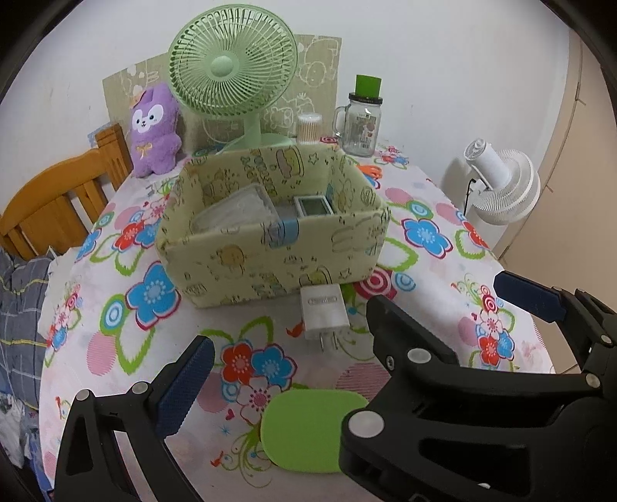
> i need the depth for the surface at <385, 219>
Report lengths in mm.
roughly 188 mm
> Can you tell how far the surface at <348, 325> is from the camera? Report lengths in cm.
roughly 20 cm
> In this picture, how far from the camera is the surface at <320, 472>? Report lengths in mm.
roughly 133 mm
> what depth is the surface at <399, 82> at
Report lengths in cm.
roughly 45 cm
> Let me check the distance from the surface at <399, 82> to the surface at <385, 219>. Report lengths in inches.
roughly 22 in
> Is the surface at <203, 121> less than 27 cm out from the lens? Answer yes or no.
no
